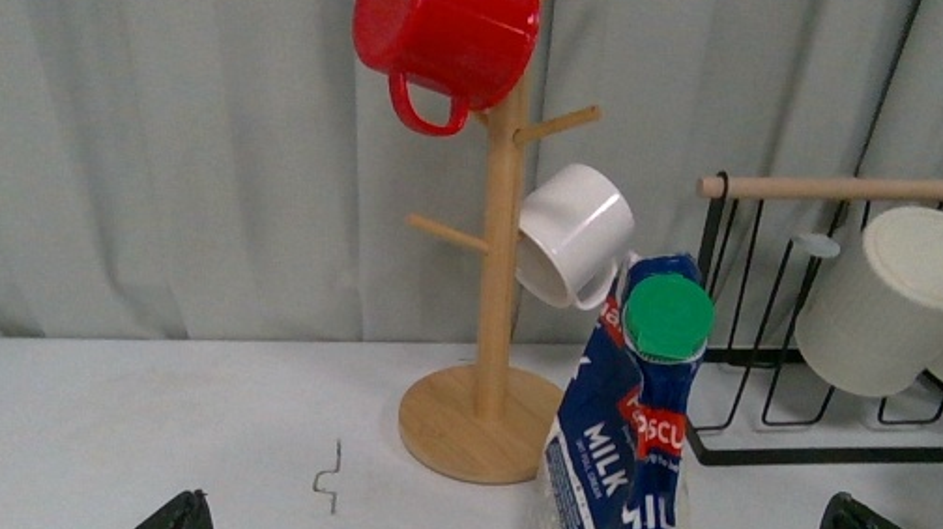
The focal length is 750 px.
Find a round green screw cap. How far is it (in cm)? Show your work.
Pixel: (668, 307)
Edges: (623, 317), (713, 317)
Span in the image = 713 - 623 = 90 px
Physical span ≈ 3.1 cm
Distance = focal length × physical span / span in the image = 750 × 3.1 / 90 = 25.8 cm
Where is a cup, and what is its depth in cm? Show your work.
Pixel: (444, 23)
Edges: (355, 9), (525, 67)
Span in the image = √((525 - 355)² + (67 - 9)²) = 180 px
Physical span ≈ 9.0 cm
Distance = focal length × physical span / span in the image = 750 × 9.0 / 180 = 37.5 cm
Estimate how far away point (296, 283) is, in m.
0.583
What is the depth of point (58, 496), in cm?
46.8
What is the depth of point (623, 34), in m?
0.467
